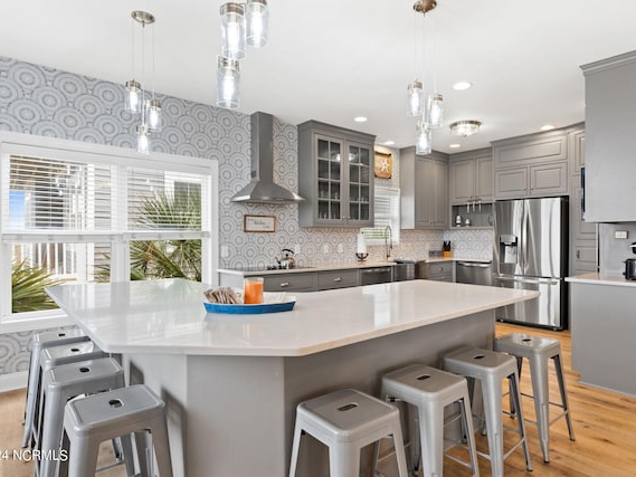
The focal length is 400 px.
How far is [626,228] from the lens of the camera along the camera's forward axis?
344cm

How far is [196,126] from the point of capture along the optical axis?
4.16m

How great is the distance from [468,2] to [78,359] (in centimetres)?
291

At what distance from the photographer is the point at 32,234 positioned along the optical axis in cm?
333

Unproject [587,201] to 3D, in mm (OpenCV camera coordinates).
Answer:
(2210, -302, 3259)

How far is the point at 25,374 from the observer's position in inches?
130

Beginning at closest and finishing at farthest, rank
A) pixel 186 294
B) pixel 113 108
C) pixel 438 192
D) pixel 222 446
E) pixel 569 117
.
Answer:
pixel 222 446
pixel 186 294
pixel 113 108
pixel 569 117
pixel 438 192

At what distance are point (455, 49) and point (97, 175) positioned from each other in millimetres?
3187

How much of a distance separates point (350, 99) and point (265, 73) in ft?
3.31

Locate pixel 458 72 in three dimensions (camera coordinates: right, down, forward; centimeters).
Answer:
(118, -139, 335)

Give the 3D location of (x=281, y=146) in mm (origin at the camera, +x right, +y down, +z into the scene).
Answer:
(-441, -1100, 4837)

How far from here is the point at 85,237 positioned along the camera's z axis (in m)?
3.59

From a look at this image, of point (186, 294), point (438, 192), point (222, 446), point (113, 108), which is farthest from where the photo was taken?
point (438, 192)

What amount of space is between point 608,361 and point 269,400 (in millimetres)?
2907

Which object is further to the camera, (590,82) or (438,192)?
(438,192)

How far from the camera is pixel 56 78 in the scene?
339 cm

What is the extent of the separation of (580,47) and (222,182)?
3.38m

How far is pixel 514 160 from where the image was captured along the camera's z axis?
547cm

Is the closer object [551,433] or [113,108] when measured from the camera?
[551,433]

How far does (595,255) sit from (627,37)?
284 cm

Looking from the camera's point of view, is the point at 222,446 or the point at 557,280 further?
the point at 557,280

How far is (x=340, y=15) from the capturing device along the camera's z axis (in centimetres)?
249

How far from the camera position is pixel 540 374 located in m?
2.18
